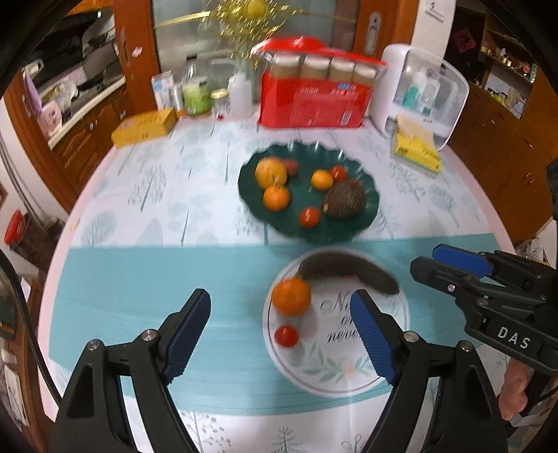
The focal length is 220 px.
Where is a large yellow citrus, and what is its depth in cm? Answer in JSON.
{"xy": [270, 173], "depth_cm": 32.3}
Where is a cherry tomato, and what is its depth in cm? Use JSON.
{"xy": [286, 335], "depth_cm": 21.9}
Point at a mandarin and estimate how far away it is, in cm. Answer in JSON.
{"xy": [291, 296], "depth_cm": 23.0}
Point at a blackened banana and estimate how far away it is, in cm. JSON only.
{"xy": [349, 270], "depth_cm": 26.1}
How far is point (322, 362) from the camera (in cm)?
22.0
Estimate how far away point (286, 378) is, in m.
0.209
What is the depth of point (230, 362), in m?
0.216
